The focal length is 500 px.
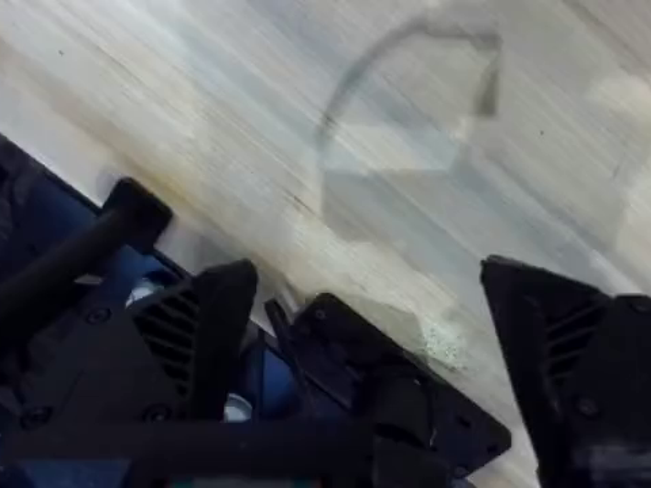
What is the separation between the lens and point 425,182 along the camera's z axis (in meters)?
0.323

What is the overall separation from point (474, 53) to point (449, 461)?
32.0cm

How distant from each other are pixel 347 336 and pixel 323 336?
19 mm

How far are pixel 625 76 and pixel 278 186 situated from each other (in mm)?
226

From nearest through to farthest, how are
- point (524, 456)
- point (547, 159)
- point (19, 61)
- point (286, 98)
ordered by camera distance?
point (547, 159) → point (286, 98) → point (19, 61) → point (524, 456)

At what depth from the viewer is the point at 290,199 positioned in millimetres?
355

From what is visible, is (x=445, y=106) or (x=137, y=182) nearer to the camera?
(x=445, y=106)

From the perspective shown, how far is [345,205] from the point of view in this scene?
1.135 ft

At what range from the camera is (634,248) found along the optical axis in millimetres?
305

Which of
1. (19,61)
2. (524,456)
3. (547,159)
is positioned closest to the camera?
(547,159)

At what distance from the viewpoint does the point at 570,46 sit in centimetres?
26.6

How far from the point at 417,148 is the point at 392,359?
166mm

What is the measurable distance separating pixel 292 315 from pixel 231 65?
0.628ft

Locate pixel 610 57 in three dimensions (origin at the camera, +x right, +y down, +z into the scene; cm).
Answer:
(15.9, -10.4, 26.3)

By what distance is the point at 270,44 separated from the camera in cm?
31.0

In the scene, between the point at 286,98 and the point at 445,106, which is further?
the point at 286,98

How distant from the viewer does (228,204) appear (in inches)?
14.55

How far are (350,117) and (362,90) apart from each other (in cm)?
1.9

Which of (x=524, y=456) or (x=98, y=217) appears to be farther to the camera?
(x=524, y=456)

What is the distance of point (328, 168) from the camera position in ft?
1.105

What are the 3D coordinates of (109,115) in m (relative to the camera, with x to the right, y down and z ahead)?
(-0.152, -0.091, 0.362)

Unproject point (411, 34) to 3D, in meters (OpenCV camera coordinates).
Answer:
(0.051, -0.123, 0.286)

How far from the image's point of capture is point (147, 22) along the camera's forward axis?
1.066ft
